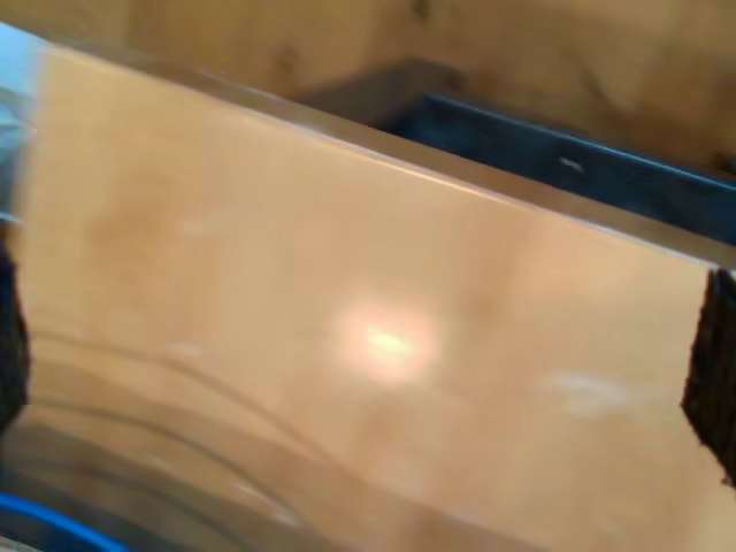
The spot at (350, 330) is at a depth of 32.5 centimetres.
The spot at (476, 391) is at a depth of 32.0 centimetres.
Of the spot at (328, 412) and the spot at (607, 291), the one with the larger depth is the spot at (328, 412).
Measured from the camera, the spot at (191, 357) is 35.0 centimetres away.
The picture puts the spot at (86, 437) at a depth of 38.4 centimetres.
A string stretched from the spot at (191, 357) to the spot at (607, 291) would measure 20.0 centimetres.
The depth at the spot at (393, 506) is 35.1 centimetres.
